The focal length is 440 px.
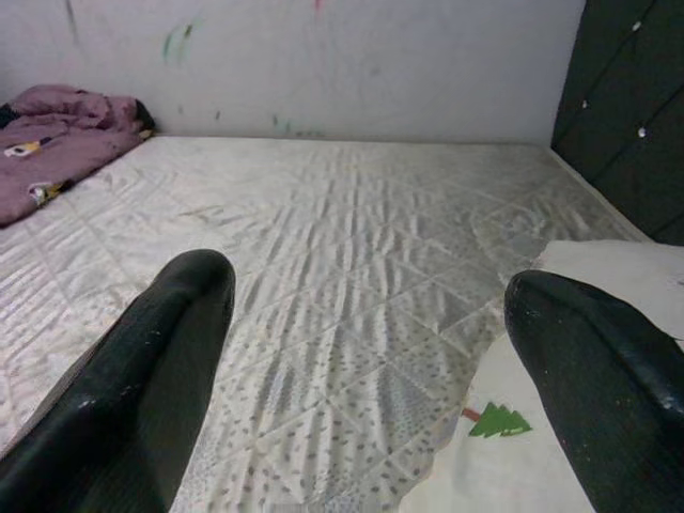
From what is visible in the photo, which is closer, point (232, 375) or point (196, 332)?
point (196, 332)

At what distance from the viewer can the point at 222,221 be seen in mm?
900

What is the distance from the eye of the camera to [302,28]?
123.8 centimetres

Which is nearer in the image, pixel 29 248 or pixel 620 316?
pixel 620 316

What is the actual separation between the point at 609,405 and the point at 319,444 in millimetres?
444

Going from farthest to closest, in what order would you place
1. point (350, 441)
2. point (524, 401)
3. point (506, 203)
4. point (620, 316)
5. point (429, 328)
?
point (506, 203), point (429, 328), point (350, 441), point (524, 401), point (620, 316)

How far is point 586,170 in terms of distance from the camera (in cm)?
108.4

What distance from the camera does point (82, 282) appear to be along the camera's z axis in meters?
0.718

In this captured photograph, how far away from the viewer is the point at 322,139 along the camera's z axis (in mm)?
1391

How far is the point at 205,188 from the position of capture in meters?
1.045

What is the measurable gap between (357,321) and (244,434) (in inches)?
9.10

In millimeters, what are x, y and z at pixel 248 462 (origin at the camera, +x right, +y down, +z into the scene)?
(-98, 214, 448)

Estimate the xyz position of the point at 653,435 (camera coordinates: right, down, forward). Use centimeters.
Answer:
(4.2, 2.4, 5.8)

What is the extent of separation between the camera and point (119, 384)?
59 mm

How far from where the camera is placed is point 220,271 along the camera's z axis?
0.095 m

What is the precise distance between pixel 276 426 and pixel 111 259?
488mm

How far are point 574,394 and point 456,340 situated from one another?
0.553 metres

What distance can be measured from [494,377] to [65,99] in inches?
58.27

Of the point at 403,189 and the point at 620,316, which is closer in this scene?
the point at 620,316

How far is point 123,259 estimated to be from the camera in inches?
30.69

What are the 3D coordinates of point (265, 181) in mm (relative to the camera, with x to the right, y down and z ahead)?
(-194, -185, 1086)

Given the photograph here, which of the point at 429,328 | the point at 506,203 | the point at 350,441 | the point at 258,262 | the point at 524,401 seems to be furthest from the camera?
the point at 506,203

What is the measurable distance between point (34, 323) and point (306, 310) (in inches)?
15.51
